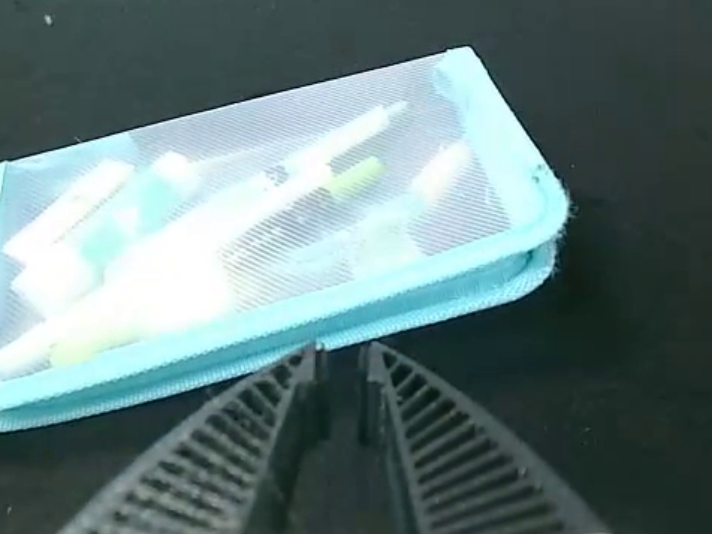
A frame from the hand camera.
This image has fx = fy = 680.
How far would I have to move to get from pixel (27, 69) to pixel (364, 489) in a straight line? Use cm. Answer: They're about 27.9 cm apart.
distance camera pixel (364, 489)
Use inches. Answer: Roughly 7.9 in from the viewpoint.
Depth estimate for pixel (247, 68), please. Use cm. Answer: Its depth is about 32.8 cm.
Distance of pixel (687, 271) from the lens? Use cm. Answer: Estimated at 23.3 cm.
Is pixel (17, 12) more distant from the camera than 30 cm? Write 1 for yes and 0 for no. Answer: 1
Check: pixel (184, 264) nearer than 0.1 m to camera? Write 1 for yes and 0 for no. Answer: 0
